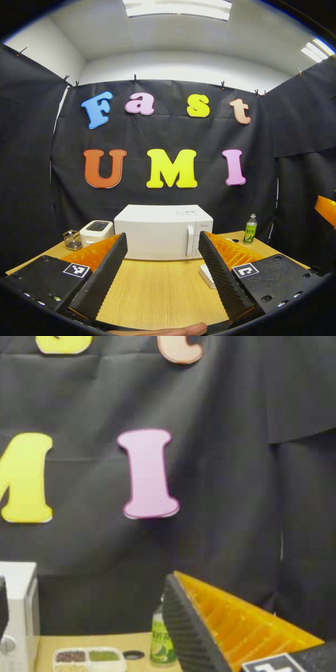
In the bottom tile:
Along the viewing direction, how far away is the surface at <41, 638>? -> approx. 85.0 centimeters
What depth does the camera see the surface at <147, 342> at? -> approx. 105.4 centimeters
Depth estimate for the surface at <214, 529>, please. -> approx. 107.5 centimeters
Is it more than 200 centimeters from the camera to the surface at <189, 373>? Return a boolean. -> false
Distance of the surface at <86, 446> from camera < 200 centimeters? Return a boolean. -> true
